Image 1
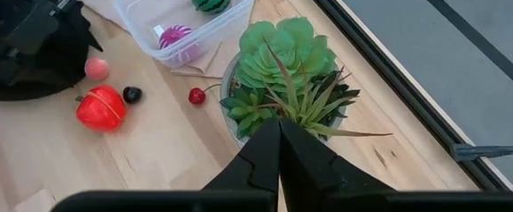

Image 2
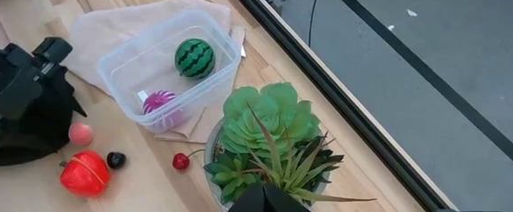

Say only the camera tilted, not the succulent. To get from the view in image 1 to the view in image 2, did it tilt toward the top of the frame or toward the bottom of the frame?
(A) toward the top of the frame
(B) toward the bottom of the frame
(A)
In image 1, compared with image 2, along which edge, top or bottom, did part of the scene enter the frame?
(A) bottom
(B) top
(A)
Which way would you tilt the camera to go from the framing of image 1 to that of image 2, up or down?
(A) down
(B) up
(B)
